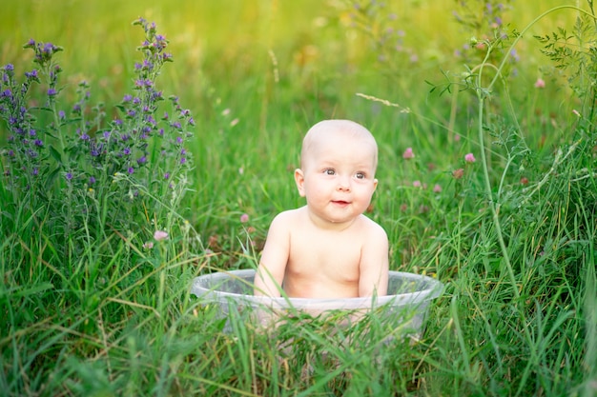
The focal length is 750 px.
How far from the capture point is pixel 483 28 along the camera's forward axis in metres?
3.69

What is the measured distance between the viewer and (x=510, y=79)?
3701 mm

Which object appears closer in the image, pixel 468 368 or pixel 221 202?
pixel 468 368

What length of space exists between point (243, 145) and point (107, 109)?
1125 mm

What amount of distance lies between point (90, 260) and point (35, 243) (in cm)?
35

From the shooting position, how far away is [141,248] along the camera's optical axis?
2.60 metres

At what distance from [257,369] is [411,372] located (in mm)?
446

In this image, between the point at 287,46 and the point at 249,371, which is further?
the point at 287,46

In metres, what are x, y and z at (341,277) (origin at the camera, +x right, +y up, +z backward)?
(0.15, -0.28, -2.62)

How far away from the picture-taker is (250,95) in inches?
184

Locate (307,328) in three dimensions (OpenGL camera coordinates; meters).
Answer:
(0.03, -0.38, -2.21)

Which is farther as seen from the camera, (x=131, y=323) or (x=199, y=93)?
(x=199, y=93)

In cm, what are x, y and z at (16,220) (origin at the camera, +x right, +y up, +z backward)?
(-91, -7, -244)

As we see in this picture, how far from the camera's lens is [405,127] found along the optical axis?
4.30 metres

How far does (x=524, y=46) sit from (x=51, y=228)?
3.28 m

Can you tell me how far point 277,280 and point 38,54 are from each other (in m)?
1.12

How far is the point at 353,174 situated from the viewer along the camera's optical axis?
2.57m

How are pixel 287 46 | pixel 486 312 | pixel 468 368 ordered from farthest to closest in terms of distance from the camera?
pixel 287 46
pixel 486 312
pixel 468 368

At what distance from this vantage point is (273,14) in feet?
15.3

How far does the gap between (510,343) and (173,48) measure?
4.05 metres

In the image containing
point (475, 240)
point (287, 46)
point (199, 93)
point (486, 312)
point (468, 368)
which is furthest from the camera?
point (287, 46)

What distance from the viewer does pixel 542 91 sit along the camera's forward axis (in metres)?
4.32

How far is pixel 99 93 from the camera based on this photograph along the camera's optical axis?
15.5ft
